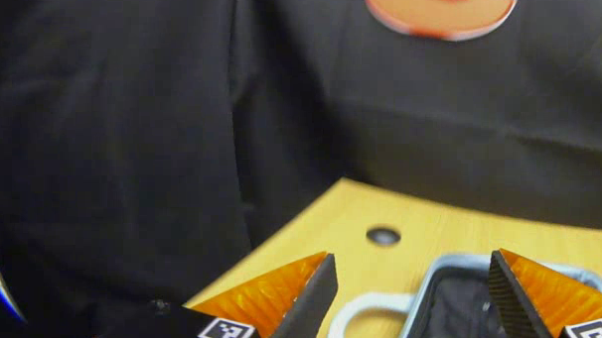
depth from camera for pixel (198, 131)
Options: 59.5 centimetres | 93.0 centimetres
59.5 centimetres
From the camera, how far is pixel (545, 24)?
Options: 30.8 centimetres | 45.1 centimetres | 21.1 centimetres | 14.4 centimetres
30.8 centimetres
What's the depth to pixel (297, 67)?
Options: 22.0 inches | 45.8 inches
22.0 inches
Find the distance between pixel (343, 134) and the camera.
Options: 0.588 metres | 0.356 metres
0.588 metres
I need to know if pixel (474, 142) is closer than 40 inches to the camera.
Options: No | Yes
Yes
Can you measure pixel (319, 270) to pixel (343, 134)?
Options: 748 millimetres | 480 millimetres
480 millimetres
